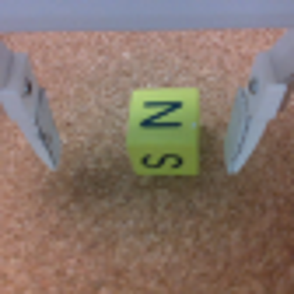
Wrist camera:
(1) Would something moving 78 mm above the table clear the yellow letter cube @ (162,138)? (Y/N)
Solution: Y
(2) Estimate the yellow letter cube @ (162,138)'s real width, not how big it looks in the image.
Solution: Probably around 34 mm.
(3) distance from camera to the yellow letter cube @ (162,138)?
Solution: It's about 175 mm away.
